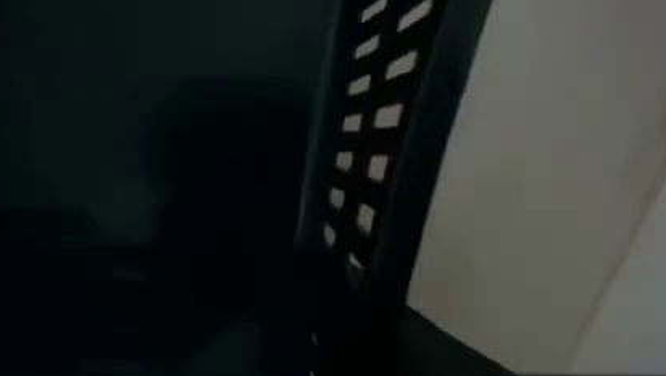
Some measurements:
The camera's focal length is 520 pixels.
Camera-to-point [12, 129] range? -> approximately 3.9 inches
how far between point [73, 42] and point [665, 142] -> approximately 5.3 inches
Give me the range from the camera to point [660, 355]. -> approximately 5.4 inches
